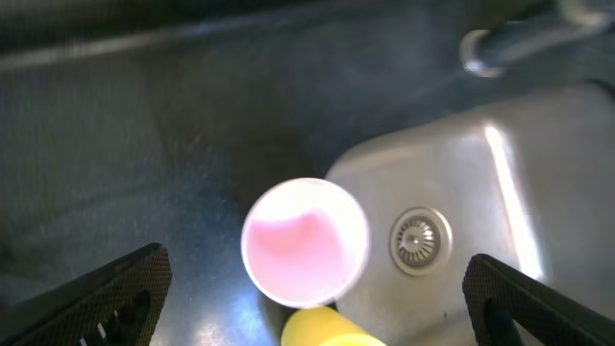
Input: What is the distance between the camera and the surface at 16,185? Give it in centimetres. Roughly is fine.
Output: It's 22 cm away.
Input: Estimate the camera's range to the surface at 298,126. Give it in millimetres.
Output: Roughly 284 mm from the viewpoint.
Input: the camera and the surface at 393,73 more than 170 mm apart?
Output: Yes.
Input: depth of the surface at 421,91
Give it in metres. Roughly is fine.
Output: About 0.33 m from the camera.
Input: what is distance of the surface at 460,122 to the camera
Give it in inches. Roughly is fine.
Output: 13 in or so.
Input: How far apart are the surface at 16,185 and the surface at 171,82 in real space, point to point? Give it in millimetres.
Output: About 132 mm, straight-line.
